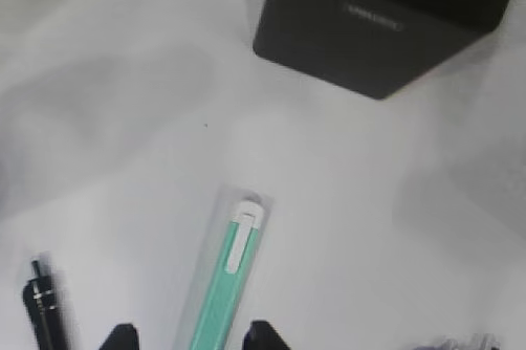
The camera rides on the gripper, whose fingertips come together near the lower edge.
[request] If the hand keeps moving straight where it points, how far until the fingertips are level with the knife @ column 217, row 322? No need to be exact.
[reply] 0.11 meters.
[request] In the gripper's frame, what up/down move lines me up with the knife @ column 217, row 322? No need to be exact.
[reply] Down 0.08 meters.
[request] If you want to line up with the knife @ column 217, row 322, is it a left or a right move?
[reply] Right.
